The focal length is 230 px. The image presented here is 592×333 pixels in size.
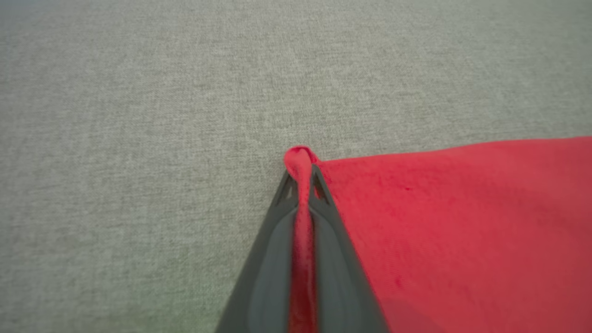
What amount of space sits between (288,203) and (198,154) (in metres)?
0.050

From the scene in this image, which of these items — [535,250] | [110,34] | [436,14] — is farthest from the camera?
[436,14]

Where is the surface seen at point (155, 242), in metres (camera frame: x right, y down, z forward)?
(-0.056, 0.033, 0.089)

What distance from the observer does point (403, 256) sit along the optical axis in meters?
0.092

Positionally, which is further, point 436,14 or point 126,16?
point 436,14

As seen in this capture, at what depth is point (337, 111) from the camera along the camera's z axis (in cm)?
11.7

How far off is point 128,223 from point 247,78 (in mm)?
87

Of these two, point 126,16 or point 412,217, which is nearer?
point 412,217

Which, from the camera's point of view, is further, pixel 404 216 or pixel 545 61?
pixel 545 61

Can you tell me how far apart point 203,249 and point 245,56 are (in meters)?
0.102

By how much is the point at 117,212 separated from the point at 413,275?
12.4 centimetres

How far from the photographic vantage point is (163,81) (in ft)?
0.386

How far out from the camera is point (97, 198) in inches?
3.69

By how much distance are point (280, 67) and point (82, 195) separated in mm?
111

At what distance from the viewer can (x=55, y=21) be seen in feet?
0.443

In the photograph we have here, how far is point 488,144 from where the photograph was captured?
0.117 m

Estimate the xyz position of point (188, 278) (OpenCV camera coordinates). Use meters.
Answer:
(-0.041, 0.046, 0.085)

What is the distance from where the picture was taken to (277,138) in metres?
0.109

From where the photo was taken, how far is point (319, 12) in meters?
0.150

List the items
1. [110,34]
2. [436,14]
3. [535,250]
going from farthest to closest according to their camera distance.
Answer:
[436,14]
[110,34]
[535,250]

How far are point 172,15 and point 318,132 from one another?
12.1cm

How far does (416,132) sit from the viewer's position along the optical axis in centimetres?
11.6

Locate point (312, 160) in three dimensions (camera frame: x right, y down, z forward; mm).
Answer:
(8, 0, 106)
